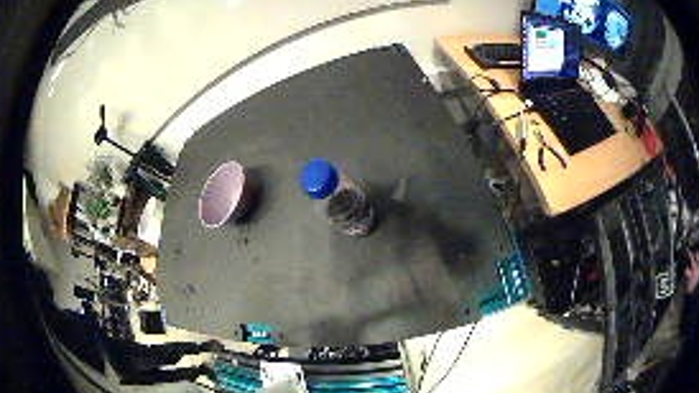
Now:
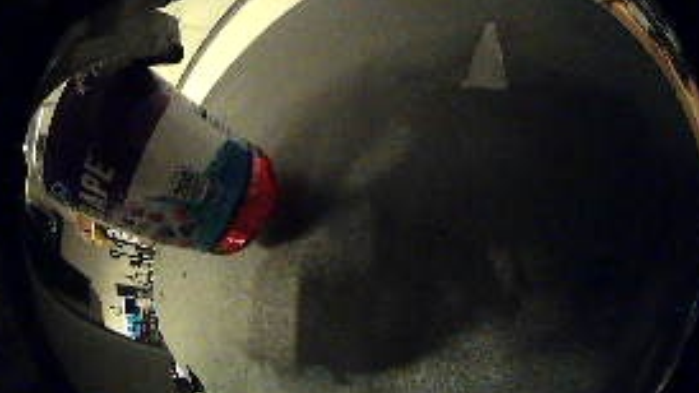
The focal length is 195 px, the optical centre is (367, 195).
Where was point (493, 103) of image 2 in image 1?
[399, 203]
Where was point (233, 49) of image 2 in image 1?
[243, 92]
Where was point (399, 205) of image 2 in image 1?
[377, 226]
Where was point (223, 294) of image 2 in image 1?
[309, 260]
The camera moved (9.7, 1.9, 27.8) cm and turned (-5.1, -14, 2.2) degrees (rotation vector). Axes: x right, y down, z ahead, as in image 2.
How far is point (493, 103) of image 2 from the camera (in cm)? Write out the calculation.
Same point in image 1: (399, 203)
Lens distortion: too large to triangulate
Depth by eye ≈ 7.0 cm
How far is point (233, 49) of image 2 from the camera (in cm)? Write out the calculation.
Same point in image 1: (243, 92)
Lens distortion: too large to triangulate
Depth by eye ≈ 50.7 cm
